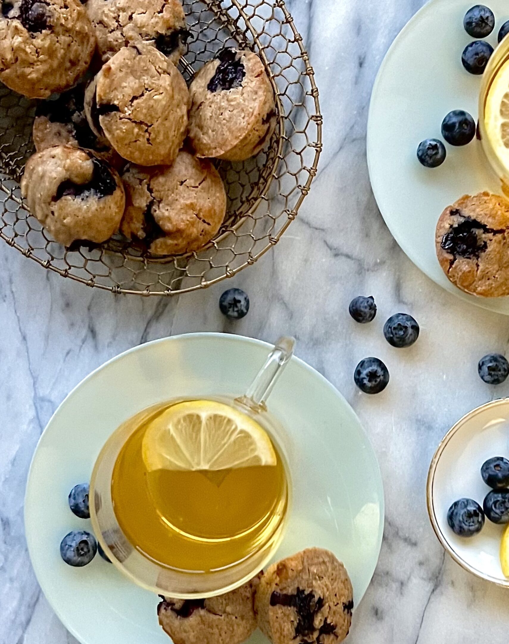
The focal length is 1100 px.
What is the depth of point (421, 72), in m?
0.492
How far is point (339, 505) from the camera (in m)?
0.485
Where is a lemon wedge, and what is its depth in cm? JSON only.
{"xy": [204, 439], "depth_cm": 43.7}
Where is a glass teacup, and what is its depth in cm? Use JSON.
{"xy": [194, 496], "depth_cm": 44.3}
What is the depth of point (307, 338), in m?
0.510
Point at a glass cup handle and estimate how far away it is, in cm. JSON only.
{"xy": [268, 374], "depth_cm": 43.7}
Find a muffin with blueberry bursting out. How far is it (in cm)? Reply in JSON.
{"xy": [139, 106], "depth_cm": 44.4}
